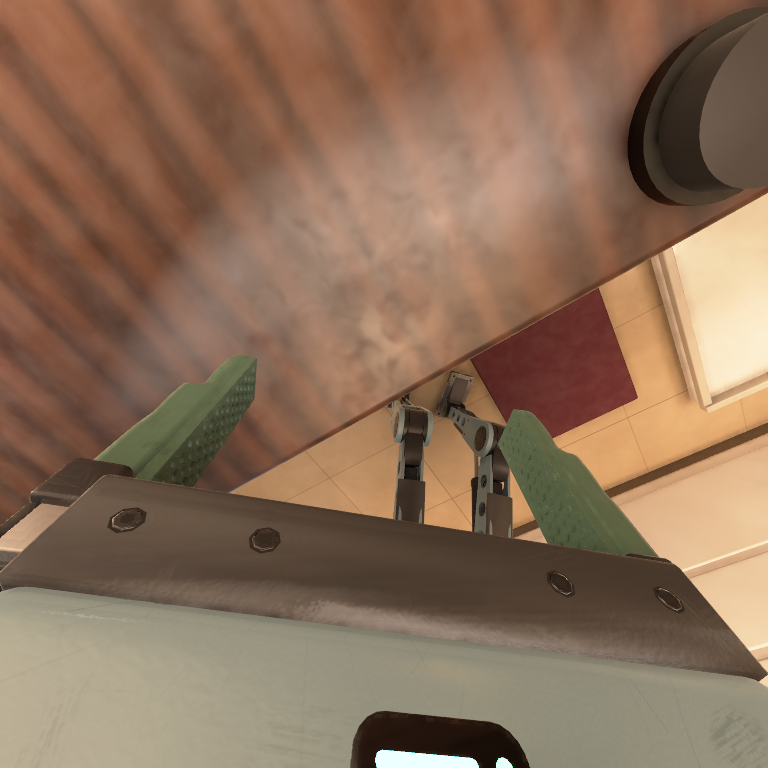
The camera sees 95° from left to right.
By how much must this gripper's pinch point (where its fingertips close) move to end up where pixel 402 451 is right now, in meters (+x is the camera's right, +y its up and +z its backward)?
(0.044, -0.155, -0.690)

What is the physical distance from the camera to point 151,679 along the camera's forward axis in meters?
0.037

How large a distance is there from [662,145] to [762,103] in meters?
0.047

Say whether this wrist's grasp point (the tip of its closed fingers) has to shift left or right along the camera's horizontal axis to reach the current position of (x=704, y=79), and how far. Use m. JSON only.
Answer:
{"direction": "right", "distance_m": 0.192}

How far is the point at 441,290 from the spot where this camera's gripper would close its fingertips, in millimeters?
188

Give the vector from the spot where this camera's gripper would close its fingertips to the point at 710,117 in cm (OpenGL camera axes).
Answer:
(19.7, 16.9, -5.8)

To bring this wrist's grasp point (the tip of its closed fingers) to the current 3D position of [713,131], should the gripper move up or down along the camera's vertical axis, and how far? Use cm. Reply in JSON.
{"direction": "up", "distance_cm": 16.3}

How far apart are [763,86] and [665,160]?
51 millimetres

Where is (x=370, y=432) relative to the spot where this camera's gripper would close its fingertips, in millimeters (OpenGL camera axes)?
(-56, -191, -1283)

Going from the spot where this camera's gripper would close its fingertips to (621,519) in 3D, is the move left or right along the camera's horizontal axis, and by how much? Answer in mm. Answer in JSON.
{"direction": "right", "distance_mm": 67}

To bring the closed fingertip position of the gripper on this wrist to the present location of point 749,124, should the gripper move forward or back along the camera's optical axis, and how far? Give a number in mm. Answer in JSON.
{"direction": "forward", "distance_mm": 59}

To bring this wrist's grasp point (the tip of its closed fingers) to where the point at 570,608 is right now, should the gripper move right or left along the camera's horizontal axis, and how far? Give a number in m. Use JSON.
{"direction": "right", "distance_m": 0.030}

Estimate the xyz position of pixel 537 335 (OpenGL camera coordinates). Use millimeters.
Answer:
(544, 172, -1234)

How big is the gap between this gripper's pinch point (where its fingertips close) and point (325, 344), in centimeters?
19.2

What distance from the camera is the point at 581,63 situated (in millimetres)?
241

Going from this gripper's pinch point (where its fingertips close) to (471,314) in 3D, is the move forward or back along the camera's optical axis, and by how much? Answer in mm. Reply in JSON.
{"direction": "forward", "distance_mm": 166}

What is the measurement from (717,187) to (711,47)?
0.082 metres

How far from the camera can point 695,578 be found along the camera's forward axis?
3.789ft

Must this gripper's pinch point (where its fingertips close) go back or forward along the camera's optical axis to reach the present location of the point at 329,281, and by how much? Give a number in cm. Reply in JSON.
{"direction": "forward", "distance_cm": 15.2}

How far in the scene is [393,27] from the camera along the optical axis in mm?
233
